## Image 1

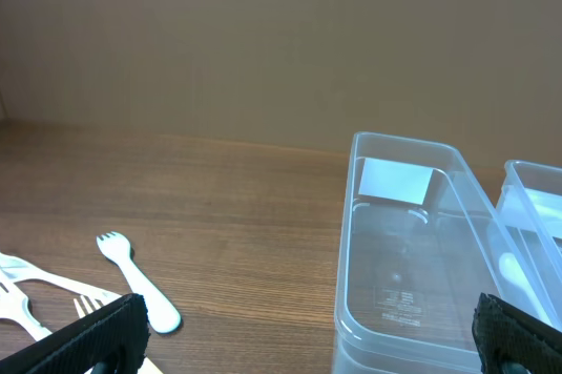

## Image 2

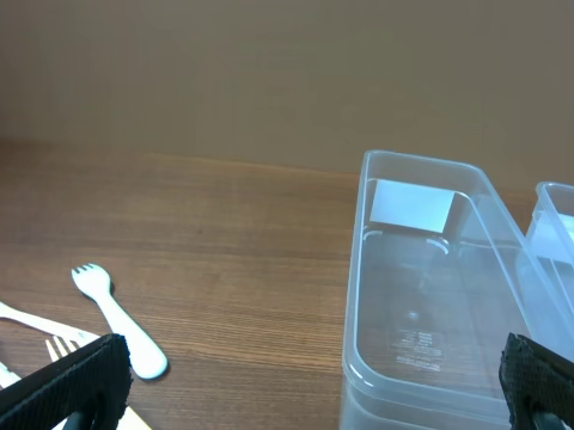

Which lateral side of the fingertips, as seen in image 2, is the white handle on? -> left
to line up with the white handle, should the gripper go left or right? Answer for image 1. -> left
